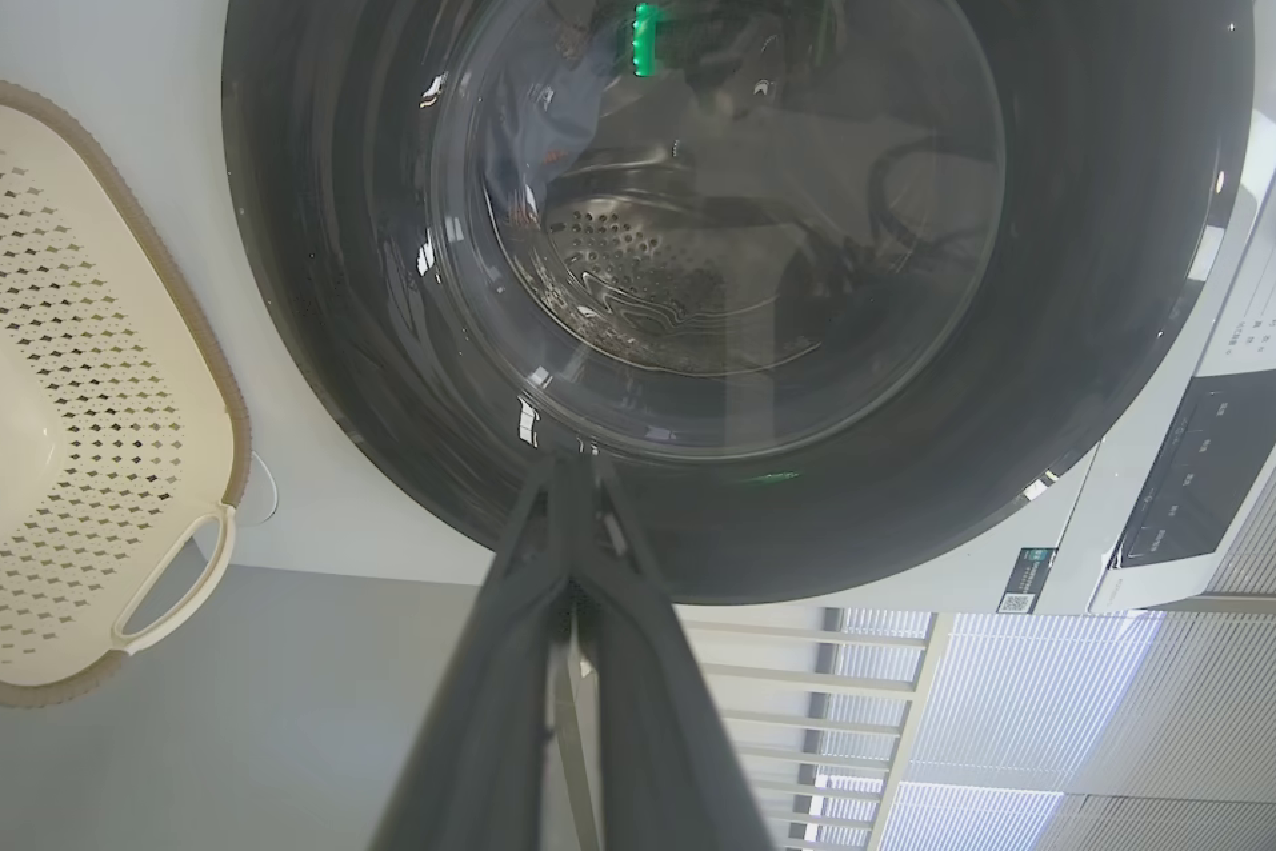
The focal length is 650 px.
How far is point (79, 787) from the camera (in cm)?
44.5
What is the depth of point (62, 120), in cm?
32.1
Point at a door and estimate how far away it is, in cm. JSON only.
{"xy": [338, 292], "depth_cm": 34.2}
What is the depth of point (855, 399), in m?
0.36
